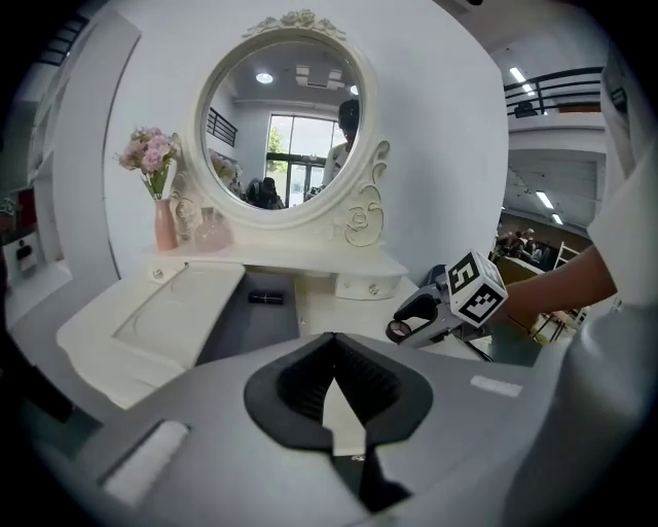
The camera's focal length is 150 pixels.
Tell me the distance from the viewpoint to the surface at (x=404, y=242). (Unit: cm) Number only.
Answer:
50.8
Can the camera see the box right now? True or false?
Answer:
True
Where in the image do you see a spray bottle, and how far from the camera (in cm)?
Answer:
No spray bottle in view
